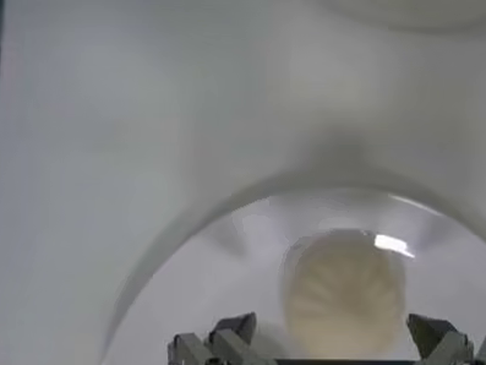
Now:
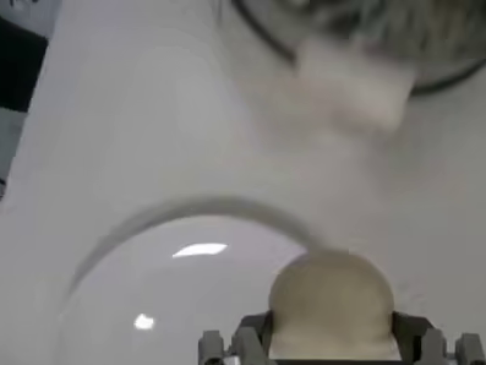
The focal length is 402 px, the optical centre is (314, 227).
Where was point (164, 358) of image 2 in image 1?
out of view
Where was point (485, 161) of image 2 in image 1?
out of view
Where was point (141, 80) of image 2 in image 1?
[147, 29]
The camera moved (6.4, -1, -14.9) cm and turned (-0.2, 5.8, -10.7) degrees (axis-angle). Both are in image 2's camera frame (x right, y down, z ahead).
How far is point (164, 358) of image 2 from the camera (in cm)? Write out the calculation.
Same point in image 1: out of view, so can't triangulate
Estimated depth: about 42.0 cm
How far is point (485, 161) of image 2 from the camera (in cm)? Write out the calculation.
Same point in image 1: out of view, so can't triangulate
Estimated depth: about 49.9 cm
